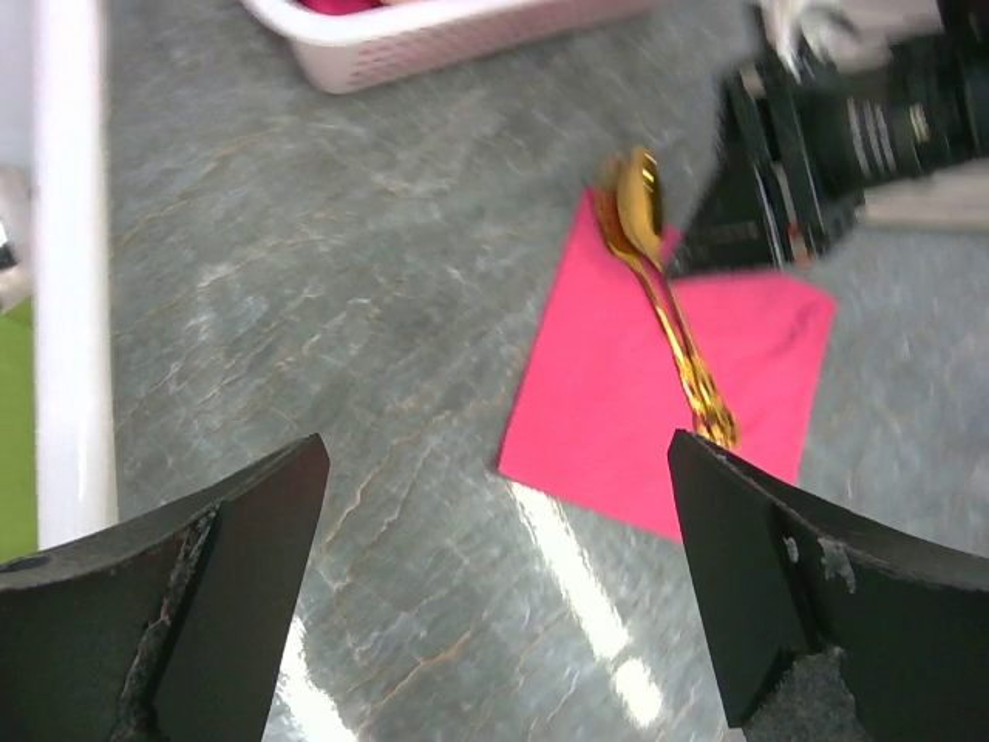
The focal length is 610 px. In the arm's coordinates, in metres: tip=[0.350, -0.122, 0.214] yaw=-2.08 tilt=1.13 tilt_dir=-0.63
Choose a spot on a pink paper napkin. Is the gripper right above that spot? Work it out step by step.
Pink paper napkin: pixel (598, 413)
Where the gripper would land: (414, 487)
Gap right in the image ~ 0.113 m
Gap up in the image ~ 0.046 m
Image right, in the arm's axes = (cos(yaw), sin(yaw)) = (cos(-2.08), sin(-2.08)) = (-0.487, -0.873)
Image up, in the arm's axes = (-sin(yaw), cos(yaw)) = (0.873, -0.487)
Move = gap right * image right + gap up * image up = 0.113 * (-0.487, -0.873) + 0.046 * (0.873, -0.487) = (-0.015, -0.121) m
Target = tip + move = (0.350, -0.122) + (-0.015, -0.121) = (0.335, -0.243) m
Length of the move = sqrt((-0.015)**2 + (-0.121)**2) = 0.122 m
Lined up (within 0.02 m)? 0.122 >= 0.02, so no
